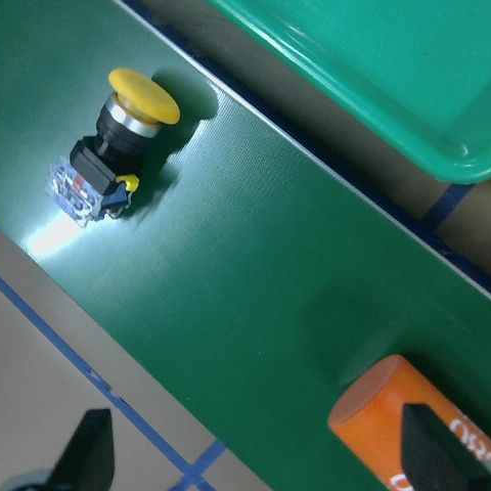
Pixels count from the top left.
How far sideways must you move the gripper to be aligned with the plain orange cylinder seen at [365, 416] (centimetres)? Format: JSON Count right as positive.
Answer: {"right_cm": 5.3}
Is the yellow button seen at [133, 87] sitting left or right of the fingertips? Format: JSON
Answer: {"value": "left"}
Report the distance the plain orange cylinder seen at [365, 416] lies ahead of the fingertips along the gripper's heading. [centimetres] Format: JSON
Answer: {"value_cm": 4.7}
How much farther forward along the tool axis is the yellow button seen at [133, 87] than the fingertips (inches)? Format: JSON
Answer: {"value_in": 3.1}
